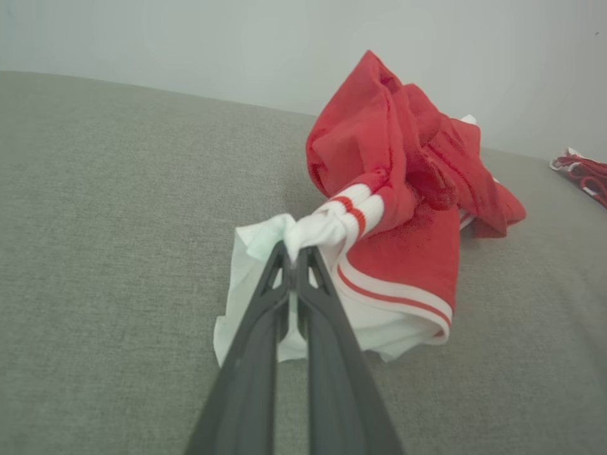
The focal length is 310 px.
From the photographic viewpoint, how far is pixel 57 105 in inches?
11.31

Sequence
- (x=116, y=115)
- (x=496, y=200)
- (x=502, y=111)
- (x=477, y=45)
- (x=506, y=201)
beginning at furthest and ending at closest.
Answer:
(x=502, y=111)
(x=477, y=45)
(x=116, y=115)
(x=506, y=201)
(x=496, y=200)

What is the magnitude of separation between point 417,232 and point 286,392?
0.115 metres

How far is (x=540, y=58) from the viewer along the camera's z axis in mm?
580

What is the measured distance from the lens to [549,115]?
25.87 inches

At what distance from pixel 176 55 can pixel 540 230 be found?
567 mm

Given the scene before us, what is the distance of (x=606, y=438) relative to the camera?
180 mm

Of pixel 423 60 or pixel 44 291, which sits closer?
pixel 44 291

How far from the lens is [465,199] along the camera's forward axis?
0.224m

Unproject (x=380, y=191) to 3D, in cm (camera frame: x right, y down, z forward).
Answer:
(3.2, -1.5, 12.7)

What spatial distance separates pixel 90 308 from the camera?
6.10 inches

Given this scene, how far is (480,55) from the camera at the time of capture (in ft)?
1.852

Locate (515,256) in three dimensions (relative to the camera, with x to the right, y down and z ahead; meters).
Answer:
(0.188, 0.026, 0.272)

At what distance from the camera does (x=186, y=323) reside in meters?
0.162

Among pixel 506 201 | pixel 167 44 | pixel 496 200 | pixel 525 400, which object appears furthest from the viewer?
pixel 167 44

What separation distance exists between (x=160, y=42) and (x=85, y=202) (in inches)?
15.96

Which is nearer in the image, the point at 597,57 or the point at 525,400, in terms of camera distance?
the point at 525,400

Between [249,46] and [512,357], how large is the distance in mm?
544

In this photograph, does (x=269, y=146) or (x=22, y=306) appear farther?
(x=269, y=146)

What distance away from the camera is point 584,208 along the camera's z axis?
1.297ft

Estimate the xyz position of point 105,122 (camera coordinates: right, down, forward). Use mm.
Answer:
(-187, -100, 280)

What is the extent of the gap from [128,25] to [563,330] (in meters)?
0.655

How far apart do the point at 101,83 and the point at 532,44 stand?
0.707 metres
